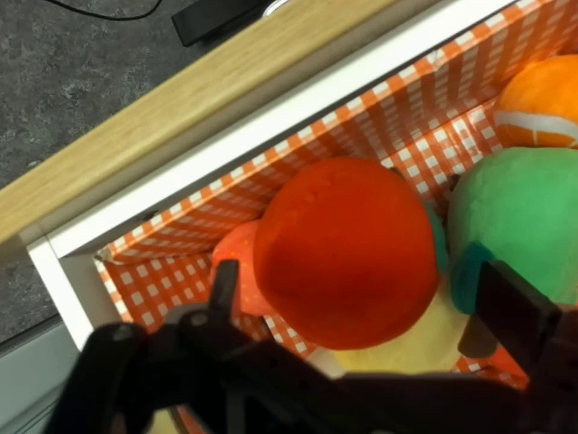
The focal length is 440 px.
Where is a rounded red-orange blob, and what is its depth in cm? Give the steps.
Pixel: (345, 272)
Edges: (284, 185), (412, 324)
Size in pixels = sqrt((412 - 284)^2 + (324 - 185)^2) = 189 px
Physical size ≈ 7.7 cm
Depth = focal length * physical size / size in pixels = 440 * 7.7 / 189 = 17.9 cm
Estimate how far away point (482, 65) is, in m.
0.168
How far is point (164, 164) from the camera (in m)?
0.182
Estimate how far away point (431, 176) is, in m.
0.241
